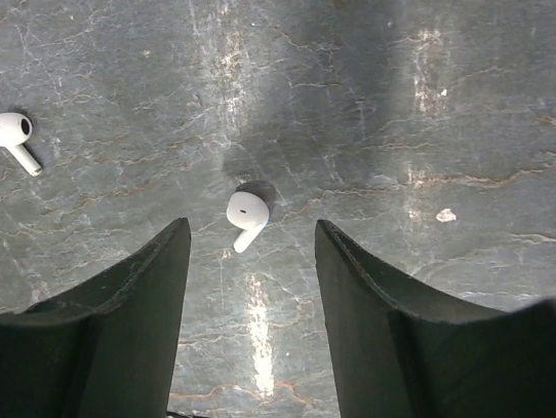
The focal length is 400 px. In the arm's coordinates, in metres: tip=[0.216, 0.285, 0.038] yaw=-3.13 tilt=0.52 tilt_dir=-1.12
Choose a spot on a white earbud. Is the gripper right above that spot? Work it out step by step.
White earbud: at (7, 130)
Spot straight below the gripper: (264, 204)
Gap right in the image ≈ -0.115 m
Gap up in the image ≈ 0.025 m
Image right, in the arm's axes = (cos(yaw), sin(yaw)) = (cos(-3.13), sin(-3.13)) = (-1.000, -0.012)
Image up, in the arm's axes = (-sin(yaw), cos(yaw)) = (0.012, -1.000)
Move = gap right * image right + gap up * image up = -0.115 * (-1.000, -0.012) + 0.025 * (0.012, -1.000) = (0.115, -0.024) m
Target = tip + move = (0.216, 0.285) + (0.115, -0.024) = (0.331, 0.261) m
Distance to move = sqrt(0.115^2 + (-0.024)^2) = 0.117 m
Lined up (within 0.02 m)? 0.117 >= 0.02, so no
